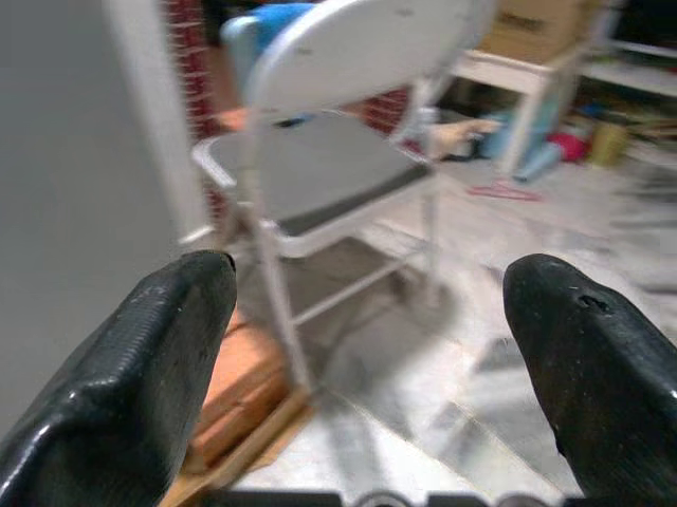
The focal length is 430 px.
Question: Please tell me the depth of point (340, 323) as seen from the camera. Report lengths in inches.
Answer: 41.8 in.

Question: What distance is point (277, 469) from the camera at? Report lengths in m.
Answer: 0.813 m.

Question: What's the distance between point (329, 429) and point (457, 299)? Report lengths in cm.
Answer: 47.3 cm.

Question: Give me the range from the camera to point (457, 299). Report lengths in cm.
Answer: 111.9 cm.

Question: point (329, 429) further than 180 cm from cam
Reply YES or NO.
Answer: NO.

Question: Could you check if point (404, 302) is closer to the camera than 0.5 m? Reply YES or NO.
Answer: NO.

